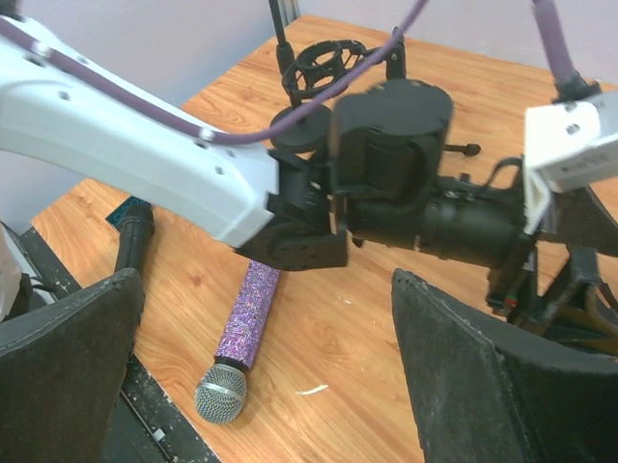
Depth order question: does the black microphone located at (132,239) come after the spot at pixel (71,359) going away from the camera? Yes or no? yes
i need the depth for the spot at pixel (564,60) ~22.8 cm
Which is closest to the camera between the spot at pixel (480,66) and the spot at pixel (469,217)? the spot at pixel (469,217)
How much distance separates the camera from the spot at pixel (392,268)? ~49.8 cm
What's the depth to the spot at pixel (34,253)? ~62.1 cm
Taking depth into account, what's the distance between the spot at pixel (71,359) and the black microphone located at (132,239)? ~48.9 cm
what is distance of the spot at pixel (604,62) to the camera ~60.4 cm
